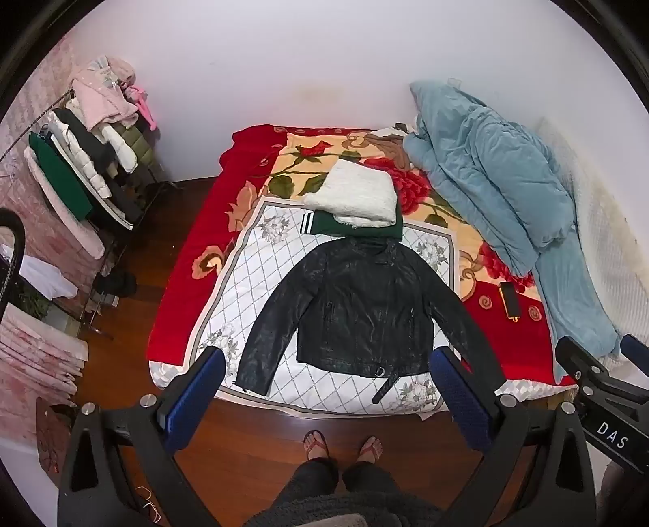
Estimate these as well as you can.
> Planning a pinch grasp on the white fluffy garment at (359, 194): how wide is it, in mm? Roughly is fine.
265mm
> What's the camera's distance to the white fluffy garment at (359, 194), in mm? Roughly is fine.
799mm
